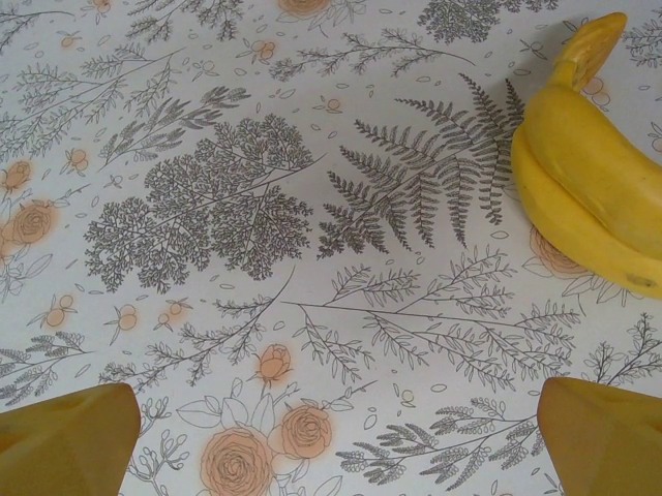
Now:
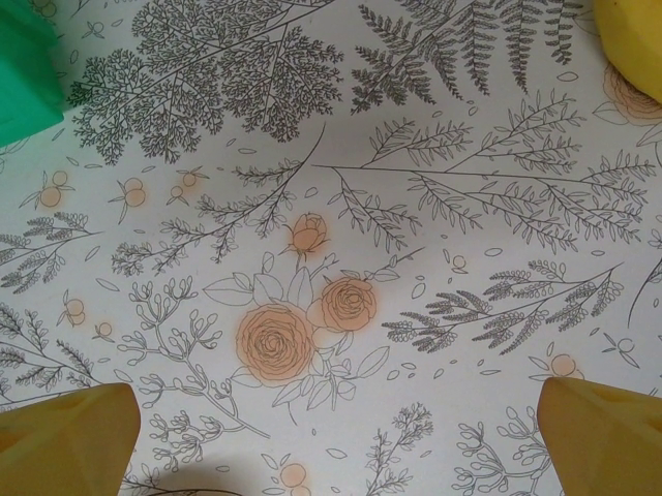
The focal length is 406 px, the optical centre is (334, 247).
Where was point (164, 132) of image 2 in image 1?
[160, 267]
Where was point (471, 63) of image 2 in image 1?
[418, 221]
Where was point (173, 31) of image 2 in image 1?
[177, 185]
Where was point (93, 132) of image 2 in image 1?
[100, 264]
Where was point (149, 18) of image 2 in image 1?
[159, 174]
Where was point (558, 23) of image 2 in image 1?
[489, 191]
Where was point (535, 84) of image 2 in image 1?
[472, 240]
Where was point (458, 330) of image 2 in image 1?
[407, 463]
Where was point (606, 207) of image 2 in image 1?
[539, 350]
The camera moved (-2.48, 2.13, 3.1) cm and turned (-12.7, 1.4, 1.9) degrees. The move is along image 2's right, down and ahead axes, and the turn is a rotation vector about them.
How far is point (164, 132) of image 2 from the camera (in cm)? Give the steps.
In image 1: (160, 267)
Lens distortion: small
Corrected for the turn = (160, 267) rotated by (12.7, -1.4, -1.9) degrees = (145, 182)
Disparity in y = 182 - 132 = 50 px
Pixels from centre = 182 - 247 = -65 px
Depth = (focal length * move down - pixels from centre * move ahead) / disparity = (406 * 2.13 - (-65) * 3.1) / 50 = (864.78 - (-201.5)) / 50 = 1066.28 / 50 = 21.3 cm
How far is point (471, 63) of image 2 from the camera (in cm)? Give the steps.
In image 1: (418, 221)
Lens distortion: small
Corrected for the turn = (418, 221) rotated by (12.7, -1.4, -1.9) degrees = (408, 125)
Disparity in x = 408 - 471 = -63 px
Pixels from centre = 408 - 334 = 74 px
Depth = (focal length * move right - pixels from centre * move ahead) / disparity = (406 * (-2.48) - 74 * 3.1) / (-63) = (-1006.88 - 229.4) / (-63) = -1236.28 / (-63) = 19.6 cm
